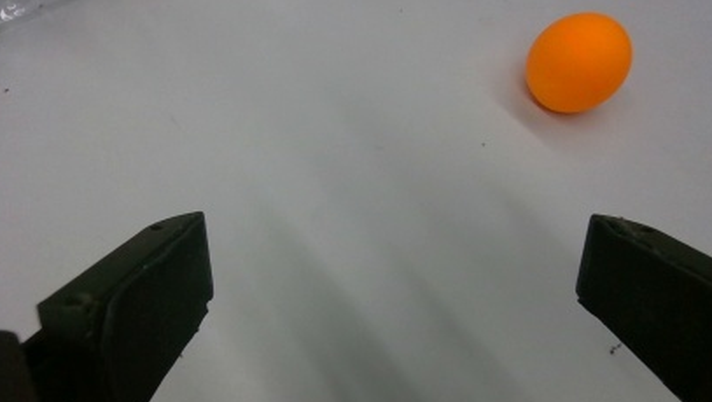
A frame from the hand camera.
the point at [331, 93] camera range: 17.6 centimetres
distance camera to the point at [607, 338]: 13.2 centimetres
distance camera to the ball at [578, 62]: 14.6 centimetres
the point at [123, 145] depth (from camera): 16.3 centimetres
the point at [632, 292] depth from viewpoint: 7.5 centimetres
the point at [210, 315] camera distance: 13.5 centimetres
